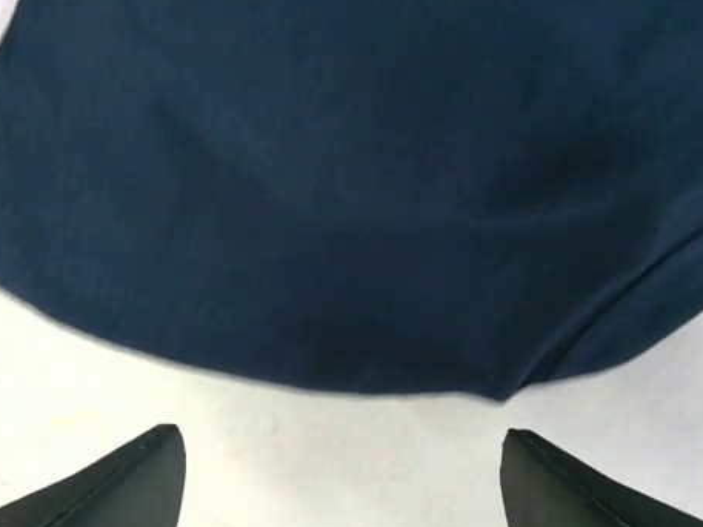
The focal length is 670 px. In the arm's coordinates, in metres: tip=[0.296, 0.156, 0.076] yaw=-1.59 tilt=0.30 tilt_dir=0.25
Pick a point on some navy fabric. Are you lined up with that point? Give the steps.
Navy fabric: at (333, 192)
Spot straight below the gripper: (360, 305)
Gap right in the picture ~ -0.008 m
Gap up in the picture ~ 0.036 m
Picture right, in the arm's axes = (cos(yaw), sin(yaw)) = (cos(-1.59), sin(-1.59)) = (-0.019, -1.000)
Picture up, in the arm's axes = (-sin(yaw), cos(yaw)) = (1.000, -0.019)
Move = gap right * picture right + gap up * picture up = -0.008 * (-0.019, -1.000) + 0.036 * (1.000, -0.019) = (0.036, 0.007) m
Goal = tip + move = (0.296, 0.156) + (0.036, 0.007) = (0.332, 0.163) m
Length of the move = sqrt(0.036**2 + 0.007**2) = 0.037 m
Lined up (within 0.02 m)? 0.037 >= 0.02, so no
